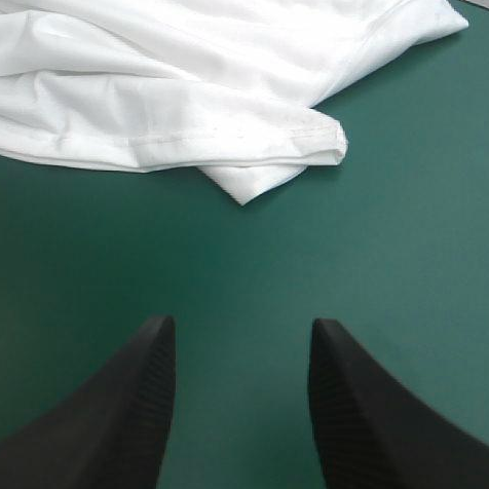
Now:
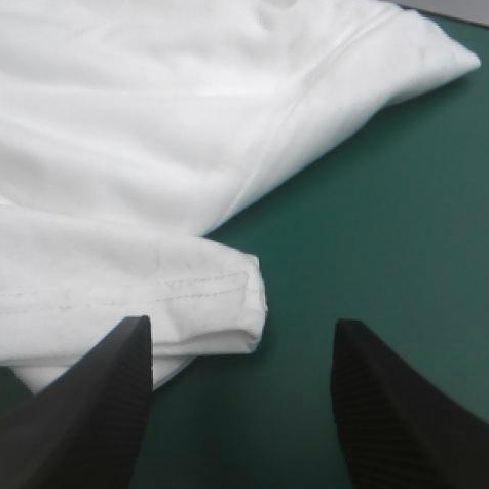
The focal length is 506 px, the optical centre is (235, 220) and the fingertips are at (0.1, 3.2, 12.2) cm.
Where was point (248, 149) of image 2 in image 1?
[339, 61]
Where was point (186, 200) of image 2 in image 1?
[302, 87]
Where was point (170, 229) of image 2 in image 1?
[293, 102]
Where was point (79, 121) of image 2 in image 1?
[236, 38]
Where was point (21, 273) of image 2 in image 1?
[215, 118]
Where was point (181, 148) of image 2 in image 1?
[299, 58]
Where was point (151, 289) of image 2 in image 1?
[283, 132]
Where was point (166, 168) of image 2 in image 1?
[291, 68]
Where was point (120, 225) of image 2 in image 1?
[266, 97]
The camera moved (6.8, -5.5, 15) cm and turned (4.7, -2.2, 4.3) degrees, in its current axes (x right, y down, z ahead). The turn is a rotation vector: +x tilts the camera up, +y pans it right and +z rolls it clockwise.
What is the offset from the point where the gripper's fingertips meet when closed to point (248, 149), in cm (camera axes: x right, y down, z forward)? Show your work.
Same point in image 1: (339, 61)
Lens distortion: small
With the camera's turn undone = (339, 61) rotated by (-4.7, 2.2, -4.3) degrees = (346, 97)
Disparity in x = 346 - 248 = 98 px
Pixels from centre = 346 - 235 = 111 px
Depth = (focal length * move right - pixels from centre * move ahead) / disparity = (506 * 6.8 - 111 * 15) / 98 = (3440.8 - 1665) / 98 = 1775.8 / 98 = 18.1 cm
Right of the camera = (x - centre x) * depth / focal length = (248 - 235) * 18.1 / 506 = 0.5 cm
Down from the camera = (y - centre y) * depth / focal length = (149 - 220) * 18.1 / 506 = -2.5 cm
From the fingertips = (right, down, depth) - fingertips = (0.5, -2.5, 18.1) - (0.1, 3.2, 12.2) = (0.4, -5.7, 5.9) cm
Is that point where the fingertips would close? no
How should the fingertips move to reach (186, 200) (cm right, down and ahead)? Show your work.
Same point in image 1: (302, 87)
Lens distortion: small
With the camera's turn undone = (302, 87) rotated by (-4.7, 2.2, -4.3) degrees = (312, 125)
Disparity in x = 312 - 186 = 126 px
Pixels from centre = 312 - 235 = 77 px
Depth = (focal length * move right - pixels from centre * move ahead) / disparity = (506 * 6.8 - 77 * 15) / 126 = (3440.8 - 1155) / 126 = 2285.8 / 126 = 18.1 cm
Right of the camera = (x - centre x) * depth / focal length = (186 - 235) * 18.1 / 506 = -1.8 cm
Down from the camera = (y - centre y) * depth / focal length = (200 - 220) * 18.1 / 506 = -0.7 cm
From the fingertips = (right, down, depth) - fingertips = (-1.8, -0.7, 18.1) - (0.1, 3.2, 12.2) = (-1.9, -3.9, 5.9) cm
Is that point where the fingertips would close? no
